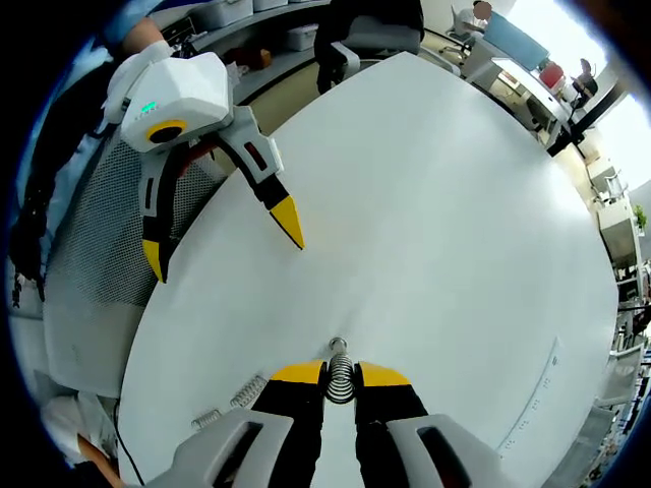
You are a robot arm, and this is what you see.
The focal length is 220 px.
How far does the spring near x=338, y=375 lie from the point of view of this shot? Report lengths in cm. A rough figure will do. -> ~10 cm
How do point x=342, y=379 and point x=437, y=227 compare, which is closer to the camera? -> point x=342, y=379
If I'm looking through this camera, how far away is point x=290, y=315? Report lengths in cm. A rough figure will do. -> ~21 cm
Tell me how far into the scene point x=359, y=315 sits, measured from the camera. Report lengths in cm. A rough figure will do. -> ~21 cm
